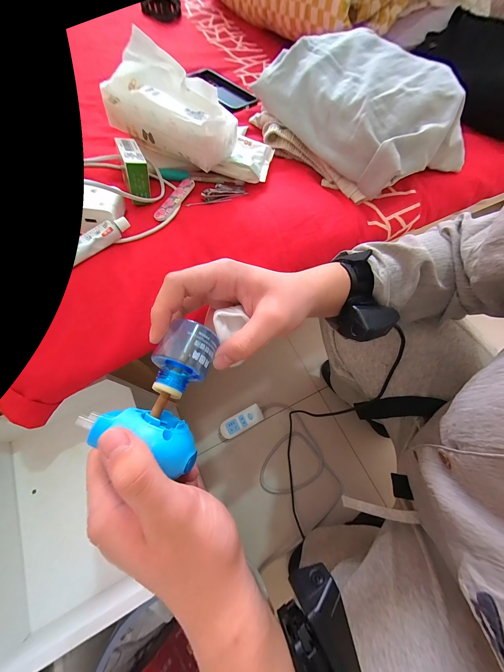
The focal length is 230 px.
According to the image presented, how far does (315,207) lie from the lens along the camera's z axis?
0.351 m

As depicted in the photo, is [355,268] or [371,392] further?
[371,392]

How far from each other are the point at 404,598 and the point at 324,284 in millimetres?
371

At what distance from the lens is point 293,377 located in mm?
751

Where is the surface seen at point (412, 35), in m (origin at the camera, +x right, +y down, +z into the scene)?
(0.389, -0.728, 0.561)

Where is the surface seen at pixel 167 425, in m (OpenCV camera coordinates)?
(-0.065, 0.070, 0.180)

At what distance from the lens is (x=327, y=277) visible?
229mm

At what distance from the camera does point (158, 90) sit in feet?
0.948

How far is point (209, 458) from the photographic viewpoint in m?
0.669

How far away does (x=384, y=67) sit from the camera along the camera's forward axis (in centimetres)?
35.8

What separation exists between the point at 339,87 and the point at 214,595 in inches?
23.56

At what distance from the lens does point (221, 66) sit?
0.538 m

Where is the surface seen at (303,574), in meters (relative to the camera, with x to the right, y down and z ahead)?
(0.039, 0.180, 0.175)

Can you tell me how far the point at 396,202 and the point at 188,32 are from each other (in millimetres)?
699

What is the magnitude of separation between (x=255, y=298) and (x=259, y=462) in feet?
3.346

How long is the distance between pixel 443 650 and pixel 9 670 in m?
0.434

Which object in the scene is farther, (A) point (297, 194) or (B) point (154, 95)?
(A) point (297, 194)

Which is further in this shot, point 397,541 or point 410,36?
point 410,36

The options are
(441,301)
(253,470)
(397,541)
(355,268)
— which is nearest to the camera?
(355,268)

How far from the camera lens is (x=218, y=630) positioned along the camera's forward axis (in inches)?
5.08

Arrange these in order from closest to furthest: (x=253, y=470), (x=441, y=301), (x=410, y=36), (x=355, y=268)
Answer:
(x=355, y=268) → (x=441, y=301) → (x=410, y=36) → (x=253, y=470)

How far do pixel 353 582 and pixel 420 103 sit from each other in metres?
0.670

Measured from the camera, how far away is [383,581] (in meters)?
0.289
